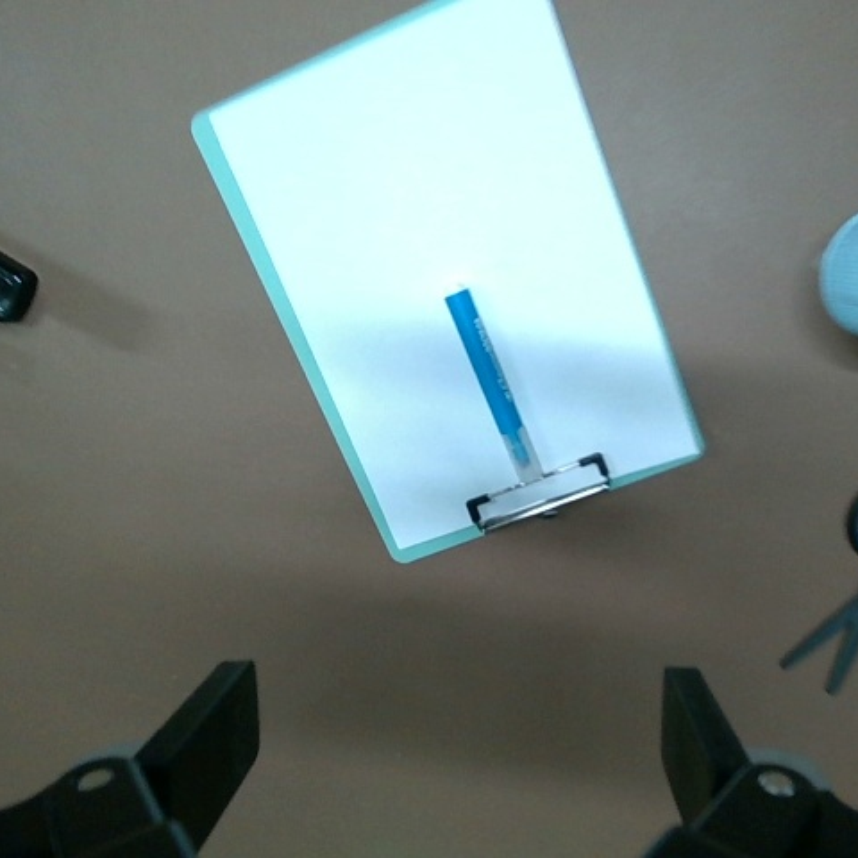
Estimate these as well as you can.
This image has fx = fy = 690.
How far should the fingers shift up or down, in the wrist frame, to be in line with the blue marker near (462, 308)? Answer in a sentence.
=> To line the gripper up with the blue marker near (462, 308) in its own frame, it must move 10.4 centimeters up.
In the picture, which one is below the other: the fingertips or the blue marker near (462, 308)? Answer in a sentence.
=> In the picture, the fingertips are below the blue marker near (462, 308).
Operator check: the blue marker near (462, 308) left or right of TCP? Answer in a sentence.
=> The blue marker near (462, 308) lies to the gripper's left.
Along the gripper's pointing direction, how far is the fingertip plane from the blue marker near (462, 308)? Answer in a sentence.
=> In the gripper's forward direction, the gap from the tips to the blue marker near (462, 308) measures 27.2 centimeters.
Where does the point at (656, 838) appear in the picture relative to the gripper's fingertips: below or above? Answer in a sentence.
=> The point at (656, 838) appears below the gripper's fingertips in the picture.
